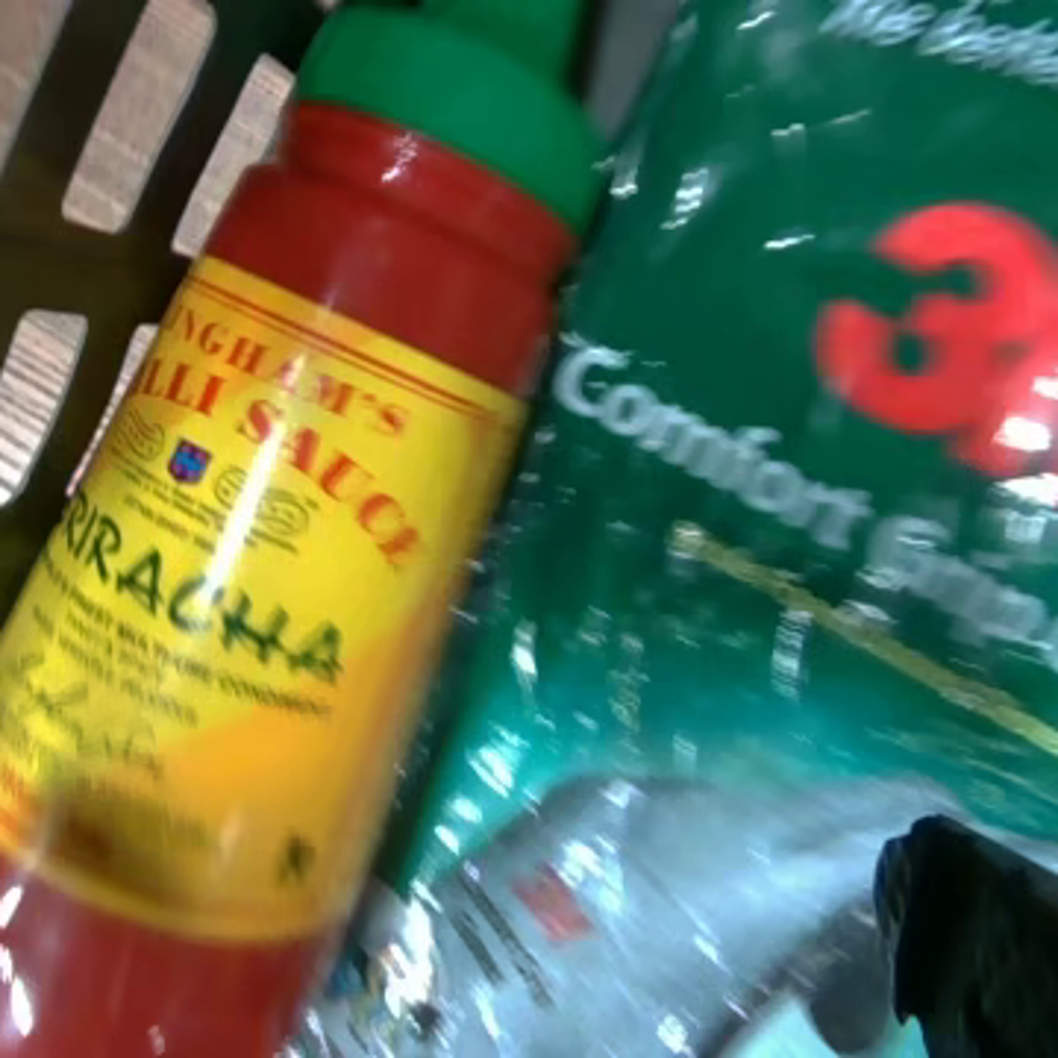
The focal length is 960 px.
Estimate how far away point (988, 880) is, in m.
0.081
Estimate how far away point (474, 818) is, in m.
0.148
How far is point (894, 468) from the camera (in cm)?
12.9
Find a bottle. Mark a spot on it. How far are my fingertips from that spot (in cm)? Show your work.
Where the fingertips would meet: at (434, 869), depth ≈ 9.5 cm
Bottle: at (163, 780), depth ≈ 10.7 cm
Ahead = object depth - fingertip depth = 10.7 - 9.5 = 1.2 cm
Right of the fingertips ≈ -3.1 cm
Down from the fingertips ≈ -0.6 cm
Total distance = sqrt(ahead^2 + right^2 + down^2) = sqrt(1.2^2 + (-3.1)^2 + (-0.6)^2) = 3.4 cm
